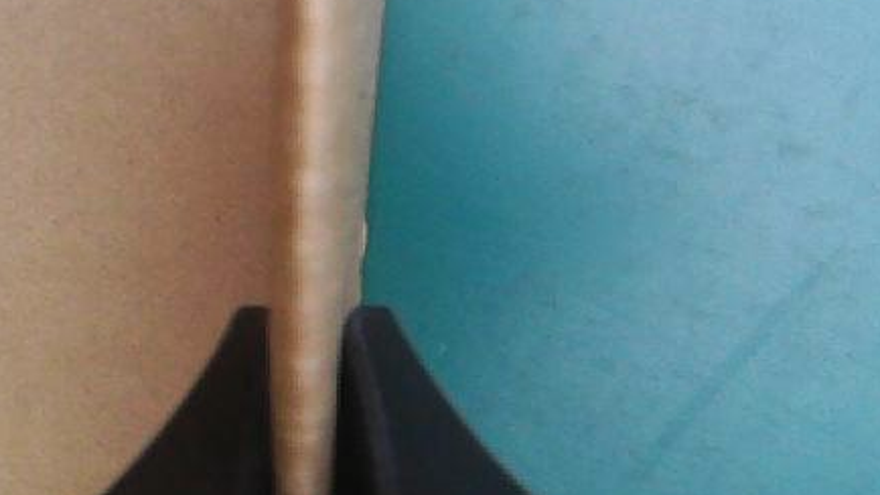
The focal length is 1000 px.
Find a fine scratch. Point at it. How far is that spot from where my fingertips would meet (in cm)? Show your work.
Where the fingertips would meet: at (313, 380), depth ~ 12.2 cm
Fine scratch: at (739, 358), depth ~ 17.7 cm
Ahead = object depth - fingertip depth = 17.7 - 12.2 = 5.5 cm
Right of the fingertips ~ 7.5 cm
Down from the fingertips ~ 1.0 cm
Total distance = sqrt(ahead**2 + right**2 + down**2) = sqrt(5.5**2 + 7.5**2 + 1.0**2) = 9.4 cm
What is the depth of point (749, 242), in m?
0.17
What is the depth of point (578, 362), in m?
0.18
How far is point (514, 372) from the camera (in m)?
0.18
